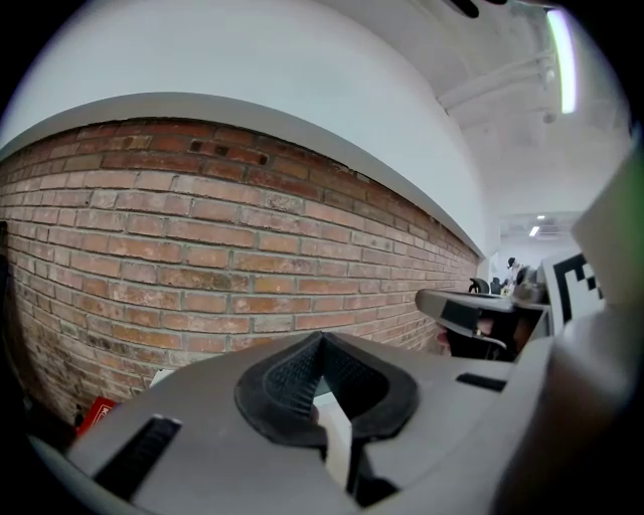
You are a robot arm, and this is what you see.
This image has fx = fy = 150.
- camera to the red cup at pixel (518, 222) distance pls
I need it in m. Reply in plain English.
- I can't answer that: there isn't a red cup in the photo.
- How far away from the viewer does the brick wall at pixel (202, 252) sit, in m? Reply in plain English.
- Roughly 0.32 m from the viewpoint.
